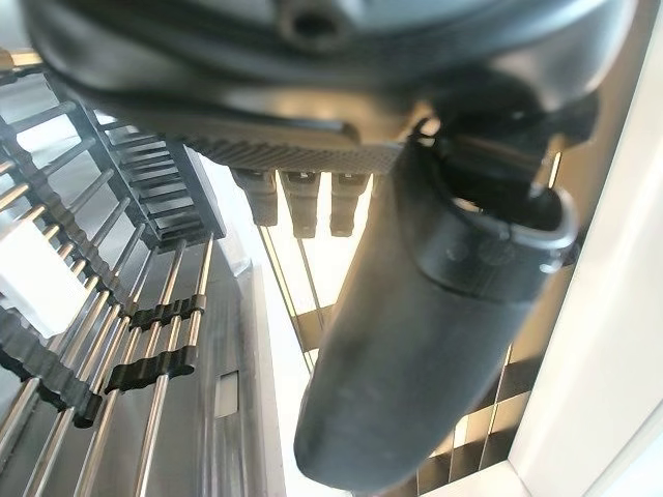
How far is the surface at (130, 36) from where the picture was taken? 45 millimetres
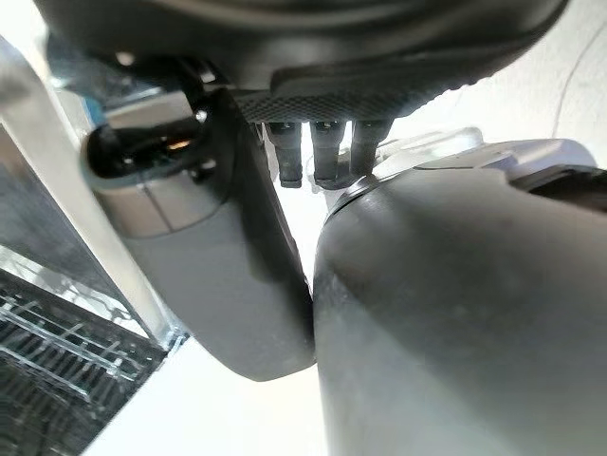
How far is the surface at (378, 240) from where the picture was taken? 70 millimetres
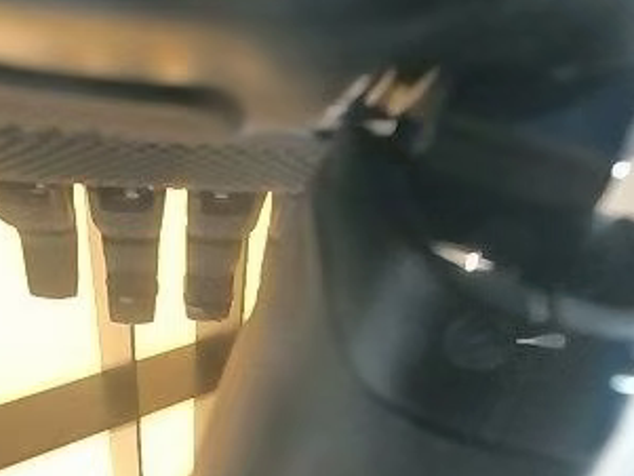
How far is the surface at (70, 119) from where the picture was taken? 64 millimetres
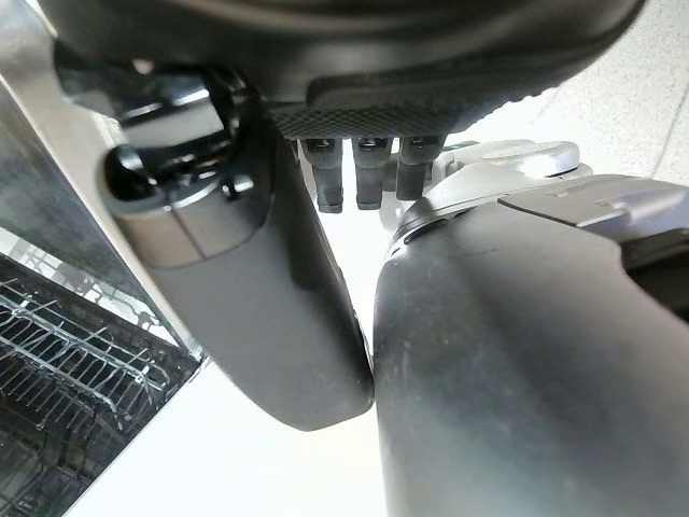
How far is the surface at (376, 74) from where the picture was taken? 47 millimetres
